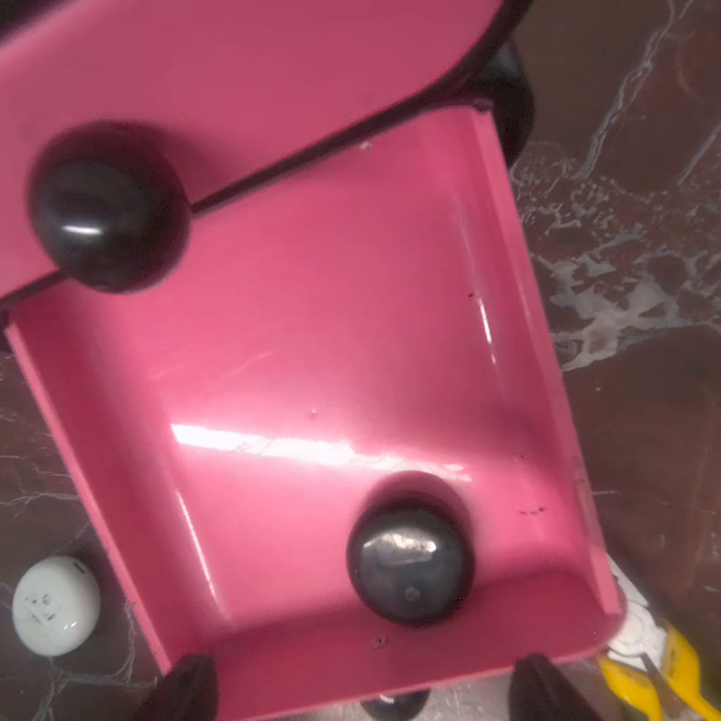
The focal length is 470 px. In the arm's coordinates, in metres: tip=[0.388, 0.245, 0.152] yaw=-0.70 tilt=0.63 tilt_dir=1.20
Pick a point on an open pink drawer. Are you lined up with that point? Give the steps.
Open pink drawer: at (317, 346)
Going straight down, the gripper lands at: (411, 587)
Gap right in the image: about -0.034 m
Gap up in the image: about 0.084 m
Image right, in the arm's axes = (cos(yaw), sin(yaw)) = (cos(-0.70), sin(-0.70)) = (0.765, -0.644)
Image up, in the arm's axes = (-sin(yaw), cos(yaw)) = (0.644, 0.765)
Move = gap right * image right + gap up * image up = -0.034 * (0.765, -0.644) + 0.084 * (0.644, 0.765) = (0.028, 0.086) m
Target = tip + move = (0.388, 0.245) + (0.028, 0.086) = (0.416, 0.331) m
Length of the move = sqrt(0.028^2 + 0.086^2) = 0.090 m
Lined up (within 0.02 m)? 0.090 >= 0.02, so no
